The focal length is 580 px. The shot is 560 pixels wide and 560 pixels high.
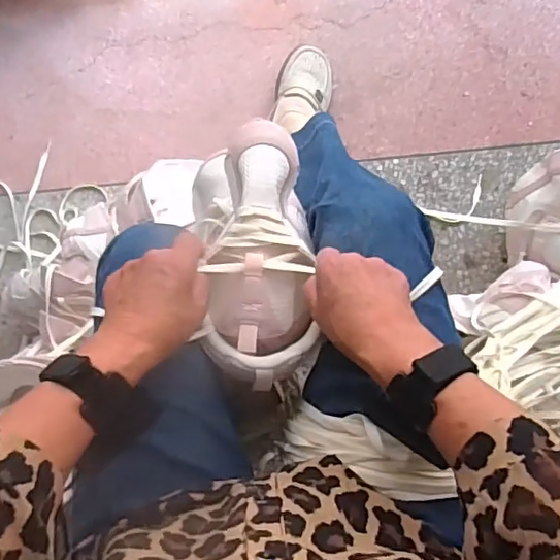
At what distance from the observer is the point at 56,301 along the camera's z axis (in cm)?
74.1

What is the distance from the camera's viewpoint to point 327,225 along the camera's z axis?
1.837ft

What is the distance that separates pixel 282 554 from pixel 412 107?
823 mm

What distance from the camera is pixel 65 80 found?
99.5 centimetres

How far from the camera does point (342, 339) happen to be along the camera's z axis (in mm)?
431

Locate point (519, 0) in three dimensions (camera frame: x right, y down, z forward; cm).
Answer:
(42.7, -50.0, 103.0)

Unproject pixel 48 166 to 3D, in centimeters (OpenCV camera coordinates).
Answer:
(-39.5, -19.4, 97.0)

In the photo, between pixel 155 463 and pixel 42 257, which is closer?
pixel 155 463

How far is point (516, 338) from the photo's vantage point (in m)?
0.736

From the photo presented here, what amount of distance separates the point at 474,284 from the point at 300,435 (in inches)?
20.96

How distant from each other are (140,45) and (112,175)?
24.7cm

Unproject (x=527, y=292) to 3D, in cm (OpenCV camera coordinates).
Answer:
(33.0, 1.6, 78.3)

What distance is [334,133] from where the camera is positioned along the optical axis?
767 mm

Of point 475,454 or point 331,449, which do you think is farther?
point 331,449

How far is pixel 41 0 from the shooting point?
3.344ft

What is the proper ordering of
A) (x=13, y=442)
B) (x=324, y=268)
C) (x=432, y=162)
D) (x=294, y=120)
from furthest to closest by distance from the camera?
(x=432, y=162) > (x=294, y=120) > (x=324, y=268) > (x=13, y=442)

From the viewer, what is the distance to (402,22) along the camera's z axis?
1.014 metres

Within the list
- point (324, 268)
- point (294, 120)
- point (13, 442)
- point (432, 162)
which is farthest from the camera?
point (432, 162)

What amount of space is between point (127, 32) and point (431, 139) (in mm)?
569

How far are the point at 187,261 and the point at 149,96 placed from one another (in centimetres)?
64.9

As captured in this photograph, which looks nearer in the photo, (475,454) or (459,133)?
(475,454)

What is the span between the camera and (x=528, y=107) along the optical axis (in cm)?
99.3

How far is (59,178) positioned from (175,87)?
25.6cm
